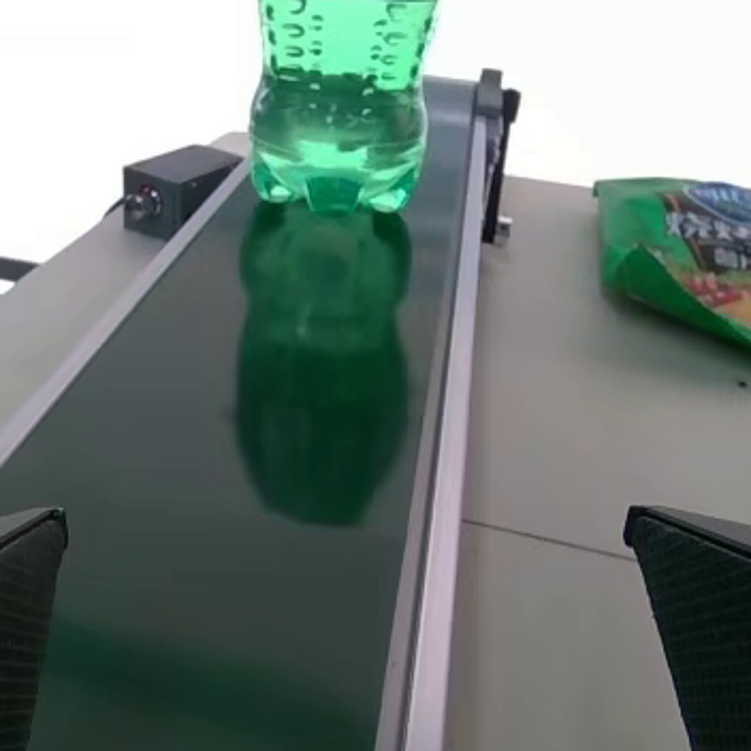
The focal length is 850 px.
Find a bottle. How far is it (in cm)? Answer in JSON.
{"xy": [338, 65], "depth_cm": 27.3}
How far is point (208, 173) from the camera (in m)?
0.443
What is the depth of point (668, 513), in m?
0.097
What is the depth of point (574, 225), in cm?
50.5
